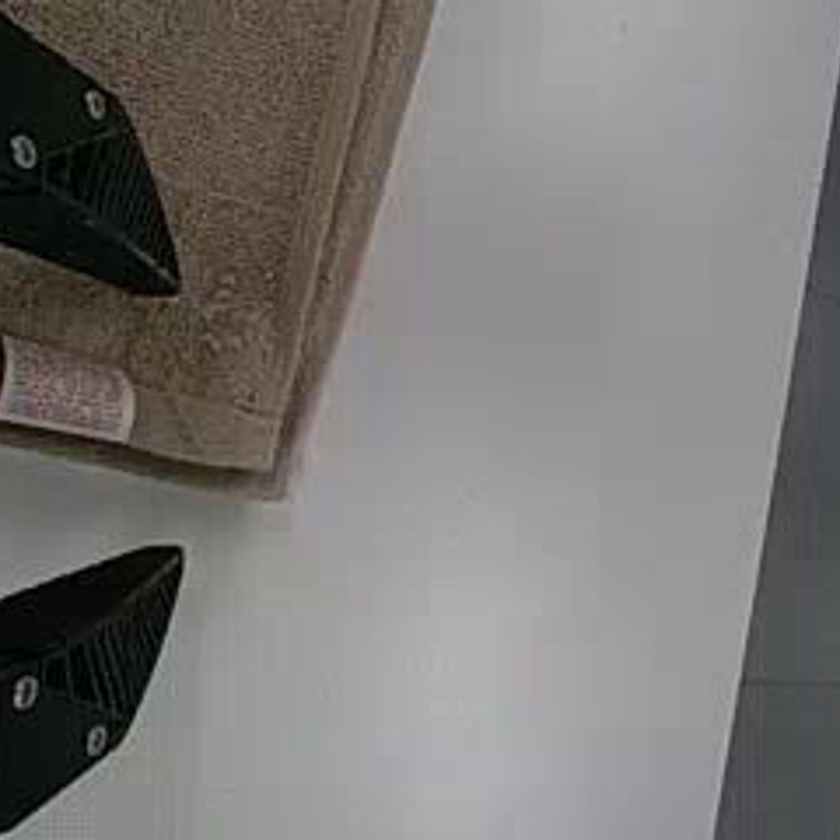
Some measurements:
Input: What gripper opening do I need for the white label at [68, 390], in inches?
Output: Around 0.7 in, I'd say.
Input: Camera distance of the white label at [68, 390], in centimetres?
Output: I'd estimate 16.3 cm.
